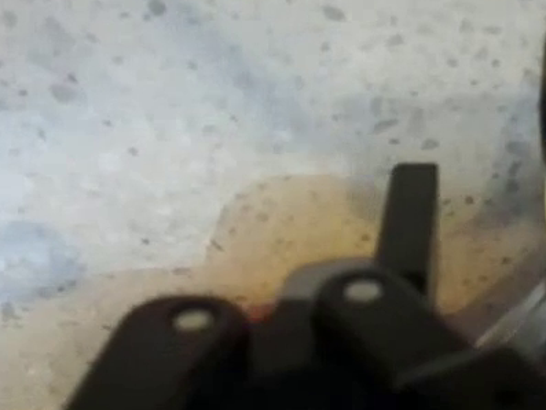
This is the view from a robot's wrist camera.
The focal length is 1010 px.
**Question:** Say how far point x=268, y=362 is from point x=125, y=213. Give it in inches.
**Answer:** 3.9

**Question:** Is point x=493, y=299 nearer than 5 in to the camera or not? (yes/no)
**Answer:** No

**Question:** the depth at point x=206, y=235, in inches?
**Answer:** 8.4

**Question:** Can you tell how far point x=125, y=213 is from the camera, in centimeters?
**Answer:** 21.2

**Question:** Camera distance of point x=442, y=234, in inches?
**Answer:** 8.2

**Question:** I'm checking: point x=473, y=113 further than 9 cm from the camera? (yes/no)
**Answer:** Yes

